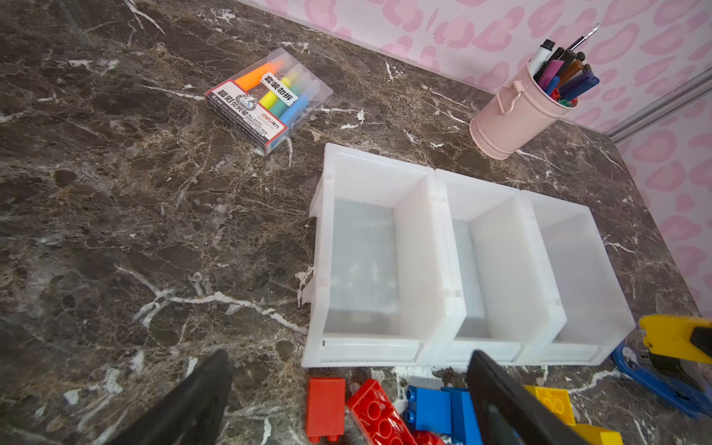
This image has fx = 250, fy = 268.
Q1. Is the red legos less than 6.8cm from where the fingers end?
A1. nope

